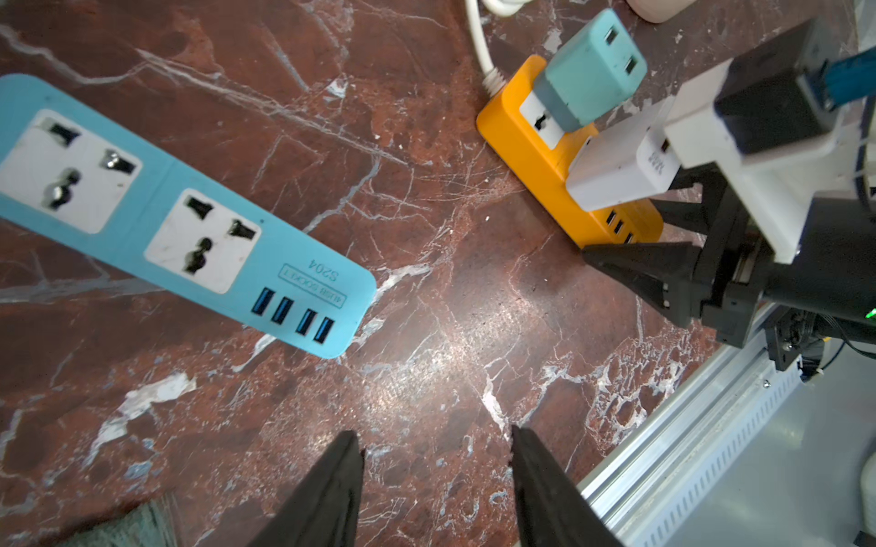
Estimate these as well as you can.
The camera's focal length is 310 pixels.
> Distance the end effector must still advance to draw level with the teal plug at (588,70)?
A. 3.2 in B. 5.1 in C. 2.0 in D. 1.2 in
B
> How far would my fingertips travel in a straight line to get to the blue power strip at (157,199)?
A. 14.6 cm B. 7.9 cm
A
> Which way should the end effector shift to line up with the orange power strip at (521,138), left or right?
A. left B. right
B
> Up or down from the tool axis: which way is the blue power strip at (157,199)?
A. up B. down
A
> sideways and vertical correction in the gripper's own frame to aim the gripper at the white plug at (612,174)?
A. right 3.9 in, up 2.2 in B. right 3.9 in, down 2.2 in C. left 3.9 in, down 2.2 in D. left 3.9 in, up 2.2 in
A
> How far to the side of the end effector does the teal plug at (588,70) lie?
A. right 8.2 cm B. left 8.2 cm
A
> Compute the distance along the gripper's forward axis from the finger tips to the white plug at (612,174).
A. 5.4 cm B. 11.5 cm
B
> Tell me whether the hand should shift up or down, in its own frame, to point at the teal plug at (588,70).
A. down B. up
B
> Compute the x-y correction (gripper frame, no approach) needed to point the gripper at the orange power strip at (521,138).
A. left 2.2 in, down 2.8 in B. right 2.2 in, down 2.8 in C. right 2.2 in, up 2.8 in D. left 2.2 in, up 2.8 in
C
